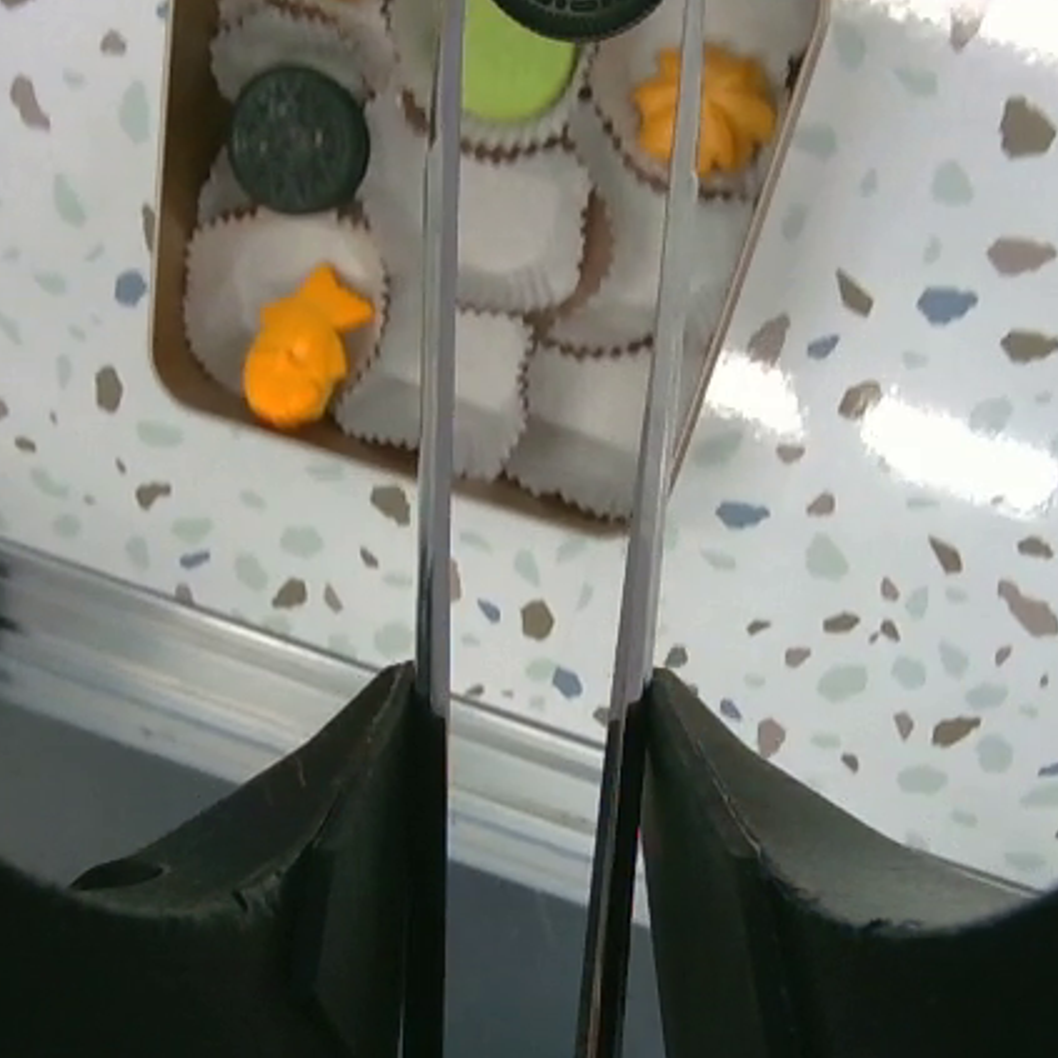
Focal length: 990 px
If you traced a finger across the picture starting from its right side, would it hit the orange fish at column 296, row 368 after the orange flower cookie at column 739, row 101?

Yes.

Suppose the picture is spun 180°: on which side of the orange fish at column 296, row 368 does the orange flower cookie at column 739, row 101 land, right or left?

Left.

